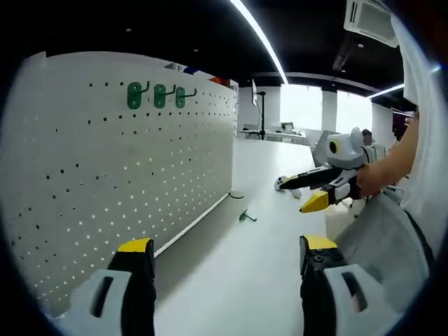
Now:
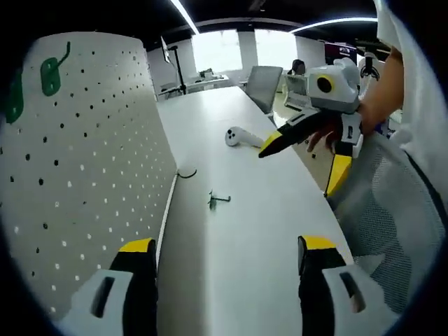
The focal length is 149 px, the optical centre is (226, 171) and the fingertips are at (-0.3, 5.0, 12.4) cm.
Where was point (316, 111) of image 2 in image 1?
[329, 168]
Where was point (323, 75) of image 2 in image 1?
[332, 139]
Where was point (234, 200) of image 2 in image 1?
[258, 222]
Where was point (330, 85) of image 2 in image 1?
[335, 147]
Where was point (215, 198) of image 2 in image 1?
[246, 215]
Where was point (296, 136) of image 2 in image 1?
[309, 182]
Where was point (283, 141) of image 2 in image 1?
[298, 182]
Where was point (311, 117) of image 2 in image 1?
[324, 171]
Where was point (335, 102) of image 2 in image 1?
[338, 160]
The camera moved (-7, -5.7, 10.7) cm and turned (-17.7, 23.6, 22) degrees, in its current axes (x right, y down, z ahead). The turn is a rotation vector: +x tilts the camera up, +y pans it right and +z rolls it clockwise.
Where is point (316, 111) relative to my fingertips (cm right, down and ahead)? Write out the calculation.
Same point in image 1: (329, 168)
Lens distortion: noticeable, but triangulation still works here
With the camera's turn undone = (329, 168) rotated by (17.7, -23.6, -22) degrees = (245, 100)
Parallax in x = 245 − 316 = -71 px
Pixels from centre = 245 − 226 = 19 px
Depth = (focal length × move right − pixels from centre × move ahead) / parallax = (149 × (-7) − 19 × 10.7) / (-71) = (-1043 − 203.3) / (-71) = -1246.3 / (-71) = 17.6 cm
Right of the camera ≈ 13.4 cm
Down from the camera ≈ -8.7 cm
From the fingertips = (right, down, depth) − fingertips = (13.4, -8.7, 17.6) − (-0.3, 5.0, 12.4) = (13.7, -13.7, 5.2) cm
Between the fingers? no
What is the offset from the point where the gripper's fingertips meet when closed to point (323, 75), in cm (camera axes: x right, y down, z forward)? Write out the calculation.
Same point in image 1: (332, 139)
Lens distortion: too large to triangulate
Depth ≈ 13.3 cm
Right of the camera ≈ 12.8 cm
Down from the camera ≈ -12.6 cm
From the fingertips = (right, down, depth) − fingertips = (12.8, -12.6, 13.3) − (-0.3, 5.0, 12.4) = (13.1, -17.6, 0.9) cm
Between the fingers? no
